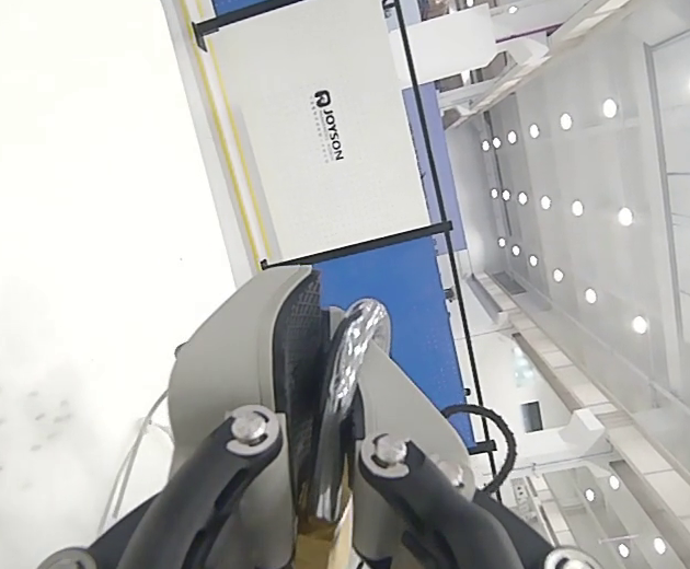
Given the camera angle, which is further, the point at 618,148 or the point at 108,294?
the point at 618,148

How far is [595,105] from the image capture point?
5830 mm

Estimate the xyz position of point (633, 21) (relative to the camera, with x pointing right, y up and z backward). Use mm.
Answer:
(2721, 2484, -5030)

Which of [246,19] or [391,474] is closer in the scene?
[391,474]

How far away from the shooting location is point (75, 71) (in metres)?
0.409

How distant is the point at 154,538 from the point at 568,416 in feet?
23.687

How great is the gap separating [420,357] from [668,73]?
147.37 inches

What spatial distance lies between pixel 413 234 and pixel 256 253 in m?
0.946

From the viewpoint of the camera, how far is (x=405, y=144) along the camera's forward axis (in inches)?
118.77

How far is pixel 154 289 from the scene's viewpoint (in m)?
0.477

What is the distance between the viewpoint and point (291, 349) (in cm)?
11.6

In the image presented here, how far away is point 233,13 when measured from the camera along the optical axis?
2.910 m

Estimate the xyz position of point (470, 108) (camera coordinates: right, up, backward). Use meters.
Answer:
(1.600, 2.240, -6.852)

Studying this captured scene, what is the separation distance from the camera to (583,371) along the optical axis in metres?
6.671

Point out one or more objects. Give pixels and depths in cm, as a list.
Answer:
- steel shackle (334, 442): 11.5 cm

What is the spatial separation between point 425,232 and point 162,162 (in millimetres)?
2647

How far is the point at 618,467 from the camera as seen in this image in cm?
594.2

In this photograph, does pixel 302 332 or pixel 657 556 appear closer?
pixel 302 332
